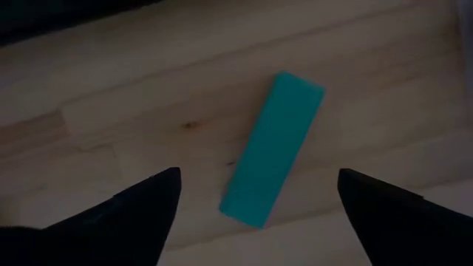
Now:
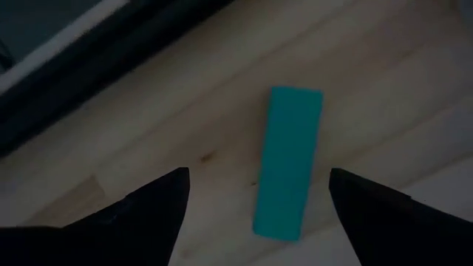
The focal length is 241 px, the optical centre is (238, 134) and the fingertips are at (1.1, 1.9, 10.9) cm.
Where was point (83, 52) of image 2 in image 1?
out of view
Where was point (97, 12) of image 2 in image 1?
out of view
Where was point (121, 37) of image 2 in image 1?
out of view
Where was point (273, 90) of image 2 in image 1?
[279, 75]
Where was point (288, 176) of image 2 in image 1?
[270, 164]
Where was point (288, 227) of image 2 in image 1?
[255, 215]
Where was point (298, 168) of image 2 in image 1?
[281, 159]
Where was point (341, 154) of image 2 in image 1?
[325, 154]
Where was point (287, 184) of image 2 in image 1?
[266, 172]
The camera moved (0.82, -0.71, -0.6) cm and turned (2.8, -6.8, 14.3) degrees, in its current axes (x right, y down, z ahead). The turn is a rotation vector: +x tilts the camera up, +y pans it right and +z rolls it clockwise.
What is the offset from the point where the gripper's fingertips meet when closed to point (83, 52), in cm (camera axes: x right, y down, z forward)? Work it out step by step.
Match in image 1: out of view, so can't triangulate
Estimated depth ≈ 12.2 cm
Right of the camera = (x − centre x) × depth ÷ focal length = (83 − 238) × 12.2 ÷ 241 = -7.8 cm
Down from the camera = (y − centre y) × depth ÷ focal length = (52 − 134) × 12.2 ÷ 241 = -4.2 cm
Offset = (right, down, depth) − fingertips = (-7.8, -4.2, 12.2) − (1.1, 1.9, 10.9) = (-8.9, -6.1, 1.3) cm
Between the fingers? no
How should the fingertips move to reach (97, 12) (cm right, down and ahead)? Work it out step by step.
Match in image 1: out of view, so can't triangulate
Estimated depth ≈ 12.5 cm
Right of the camera = (x − centre x) × depth ÷ focal length = (97 − 238) × 12.5 ÷ 241 = -7.3 cm
Down from the camera = (y − centre y) × depth ÷ focal length = (12 − 134) × 12.5 ÷ 241 = -6.3 cm
Offset = (right, down, depth) − fingertips = (-7.3, -6.3, 12.5) − (1.1, 1.9, 10.9) = (-8.4, -8.2, 1.6) cm
Between the fingers? no
